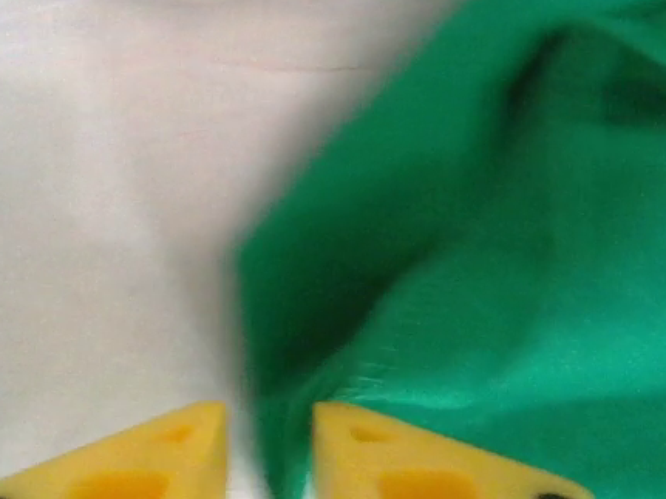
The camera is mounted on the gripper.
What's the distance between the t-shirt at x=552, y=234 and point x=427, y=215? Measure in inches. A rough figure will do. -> approximately 1 in
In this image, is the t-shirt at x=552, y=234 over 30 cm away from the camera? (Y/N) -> N
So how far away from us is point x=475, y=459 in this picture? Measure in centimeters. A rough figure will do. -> approximately 8 cm
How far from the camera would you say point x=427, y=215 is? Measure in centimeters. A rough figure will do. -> approximately 13 cm
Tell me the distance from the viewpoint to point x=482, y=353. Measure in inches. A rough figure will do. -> approximately 5 in
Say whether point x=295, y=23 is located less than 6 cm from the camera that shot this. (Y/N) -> N
